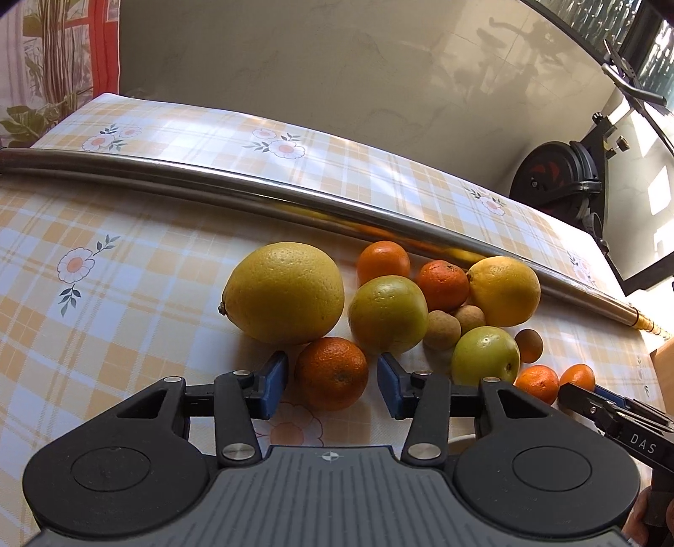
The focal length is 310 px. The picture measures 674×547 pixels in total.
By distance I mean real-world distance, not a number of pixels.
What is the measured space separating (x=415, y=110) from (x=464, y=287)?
136.5 centimetres

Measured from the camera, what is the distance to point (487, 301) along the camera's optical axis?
0.22 meters

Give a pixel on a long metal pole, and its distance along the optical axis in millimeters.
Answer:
(253,192), 225 millimeters

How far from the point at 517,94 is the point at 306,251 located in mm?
1551

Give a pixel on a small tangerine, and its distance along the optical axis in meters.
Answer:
(332, 370), 0.151 meters

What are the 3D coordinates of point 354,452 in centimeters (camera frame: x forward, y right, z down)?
(6.1, 0.5, 3.6)

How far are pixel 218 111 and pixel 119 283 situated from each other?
28.7 centimetres

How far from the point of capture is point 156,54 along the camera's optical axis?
3.581 feet

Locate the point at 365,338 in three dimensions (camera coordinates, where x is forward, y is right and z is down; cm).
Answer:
(17.9, 2.0, 3.0)

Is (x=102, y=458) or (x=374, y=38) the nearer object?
(x=102, y=458)

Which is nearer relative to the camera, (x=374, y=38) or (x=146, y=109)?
(x=146, y=109)

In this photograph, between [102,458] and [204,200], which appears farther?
[204,200]

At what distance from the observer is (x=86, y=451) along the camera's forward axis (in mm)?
48

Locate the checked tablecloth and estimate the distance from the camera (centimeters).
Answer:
(127, 295), 17.2 centimeters

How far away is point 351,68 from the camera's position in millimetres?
1157

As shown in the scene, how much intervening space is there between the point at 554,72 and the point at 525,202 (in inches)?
27.66

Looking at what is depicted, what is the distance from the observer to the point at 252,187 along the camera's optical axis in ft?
0.73

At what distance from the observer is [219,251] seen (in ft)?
0.70

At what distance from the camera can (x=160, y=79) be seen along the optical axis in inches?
47.44

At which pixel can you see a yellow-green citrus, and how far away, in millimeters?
(388, 314), 172 millimeters

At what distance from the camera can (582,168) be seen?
823 mm

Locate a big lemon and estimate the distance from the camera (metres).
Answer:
(284, 293), 0.153 metres
